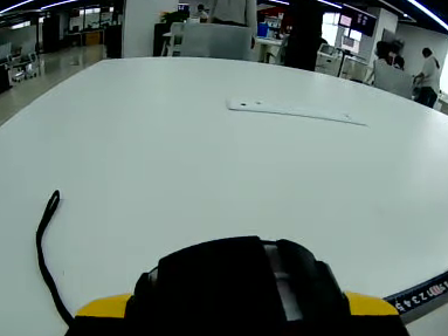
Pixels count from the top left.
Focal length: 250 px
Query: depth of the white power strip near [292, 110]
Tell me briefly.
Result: The depth is 45.2 cm.
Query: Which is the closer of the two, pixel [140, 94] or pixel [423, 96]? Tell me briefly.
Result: That would be pixel [140, 94].
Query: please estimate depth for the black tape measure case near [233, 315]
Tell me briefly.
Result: Looks like 5.6 cm.
